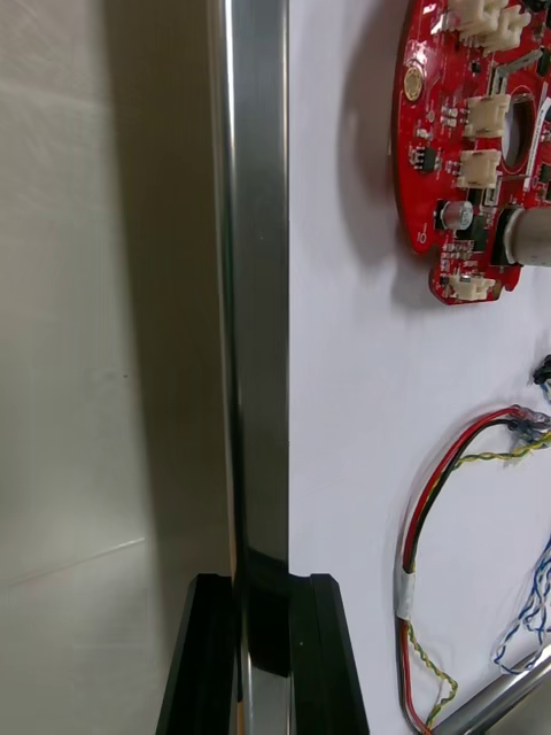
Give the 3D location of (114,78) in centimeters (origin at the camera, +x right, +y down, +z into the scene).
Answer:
(-2.8, -5.3, 8.2)

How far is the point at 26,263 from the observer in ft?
0.274

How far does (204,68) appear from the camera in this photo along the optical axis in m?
0.090

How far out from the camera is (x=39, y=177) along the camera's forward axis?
81 mm

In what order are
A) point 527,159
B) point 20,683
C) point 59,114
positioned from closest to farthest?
point 59,114 < point 20,683 < point 527,159

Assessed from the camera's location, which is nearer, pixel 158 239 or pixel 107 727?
pixel 158 239

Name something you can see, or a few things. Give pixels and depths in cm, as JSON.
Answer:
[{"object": "circuit board", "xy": [476, 149], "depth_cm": 12.6}]

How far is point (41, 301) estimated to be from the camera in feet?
0.285

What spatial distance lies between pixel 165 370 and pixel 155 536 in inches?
1.75

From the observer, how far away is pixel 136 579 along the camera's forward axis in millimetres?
116

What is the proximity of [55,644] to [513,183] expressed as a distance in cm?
18.2

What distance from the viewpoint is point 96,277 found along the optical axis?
8.9cm

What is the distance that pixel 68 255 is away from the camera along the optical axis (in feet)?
0.281

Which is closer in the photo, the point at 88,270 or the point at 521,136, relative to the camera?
the point at 88,270

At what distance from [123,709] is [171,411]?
0.089 m

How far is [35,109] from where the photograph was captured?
77 mm

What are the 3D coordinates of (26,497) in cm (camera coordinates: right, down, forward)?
(-5.1, 2.8, 9.6)
